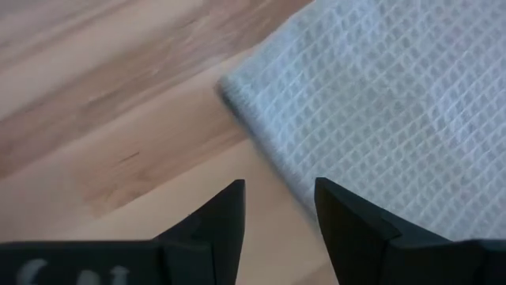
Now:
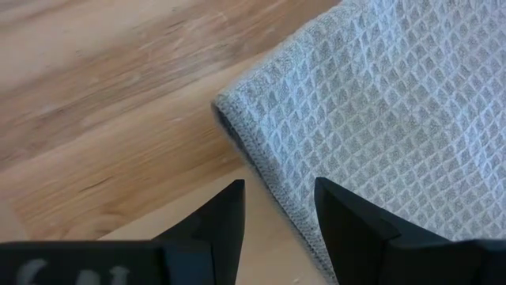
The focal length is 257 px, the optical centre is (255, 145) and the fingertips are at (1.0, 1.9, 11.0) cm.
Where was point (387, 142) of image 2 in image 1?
[369, 113]
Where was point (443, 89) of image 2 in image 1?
[419, 64]
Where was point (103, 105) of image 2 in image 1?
[132, 93]
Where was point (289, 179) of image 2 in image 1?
[284, 147]
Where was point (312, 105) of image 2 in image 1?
[301, 84]
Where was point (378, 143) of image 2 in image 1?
[361, 115]
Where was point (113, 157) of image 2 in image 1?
[142, 134]
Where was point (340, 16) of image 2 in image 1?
[320, 6]
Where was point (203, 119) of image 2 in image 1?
[212, 101]
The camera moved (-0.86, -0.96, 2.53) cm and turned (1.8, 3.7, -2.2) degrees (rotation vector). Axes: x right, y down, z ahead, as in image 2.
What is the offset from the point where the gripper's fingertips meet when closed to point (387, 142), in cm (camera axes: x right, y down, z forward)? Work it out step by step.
Same point in image 1: (369, 113)
Lens distortion: small
Corrected for the turn = (369, 113) rotated by (-1.8, -3.7, 2.2) degrees = (350, 126)
Disparity in x = 350 - 387 = -37 px
Pixels from centre = 350 - 255 = 95 px
Depth = (focal length * move right - pixels from centre * move ahead) / disparity = (257 * (-0.86) - 95 * 2.53) / (-37) = (-221.02 - 240.35) / (-37) = -461.37 / (-37) = 12.5 cm
Right of the camera = (x - centre x) * depth / focal length = (387 - 255) * 12.5 / 257 = 6.4 cm
Down from the camera = (y - centre y) * depth / focal length = (142 - 145) * 12.5 / 257 = -0.1 cm
From the fingertips = (right, down, depth) - fingertips = (6.4, -0.1, 12.5) - (1.0, 1.9, 11.0) = (5.4, -2.0, 1.5) cm
If I closed now, would that point be between the fingertips? no
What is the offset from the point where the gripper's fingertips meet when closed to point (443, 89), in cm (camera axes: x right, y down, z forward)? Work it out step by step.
Same point in image 1: (419, 64)
Lens distortion: small
Corrected for the turn = (419, 64) rotated by (-1.8, -3.7, 2.2) degrees = (398, 81)
Disparity in x = 398 - 443 = -45 px
Pixels from centre = 398 - 255 = 143 px
Depth = (focal length * move right - pixels from centre * move ahead) / disparity = (257 * (-0.86) - 143 * 2.53) / (-45) = (-221.02 - 361.79) / (-45) = -582.81 / (-45) = 13.0 cm
Right of the camera = (x - centre x) * depth / focal length = (443 - 255) * 13.0 / 257 = 9.5 cm
Down from the camera = (y - centre y) * depth / focal length = (89 - 145) * 13.0 / 257 = -2.8 cm
From the fingertips = (right, down, depth) - fingertips = (9.5, -2.8, 13.0) - (1.0, 1.9, 11.0) = (8.5, -4.7, 2.0) cm
If I closed now, would that point be between the fingertips? no
